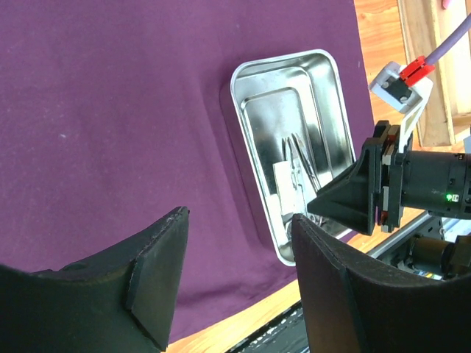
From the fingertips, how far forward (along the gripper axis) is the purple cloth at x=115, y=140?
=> Estimated 12.5 cm.
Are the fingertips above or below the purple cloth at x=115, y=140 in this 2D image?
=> The fingertips appear below the purple cloth at x=115, y=140 in the 2D image.
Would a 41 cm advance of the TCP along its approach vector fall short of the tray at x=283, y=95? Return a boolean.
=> False
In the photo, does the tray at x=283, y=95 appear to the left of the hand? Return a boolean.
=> False
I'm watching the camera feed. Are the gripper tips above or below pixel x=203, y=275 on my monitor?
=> In the image, the gripper tips are above pixel x=203, y=275.
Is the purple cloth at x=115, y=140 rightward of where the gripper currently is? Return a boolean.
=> False
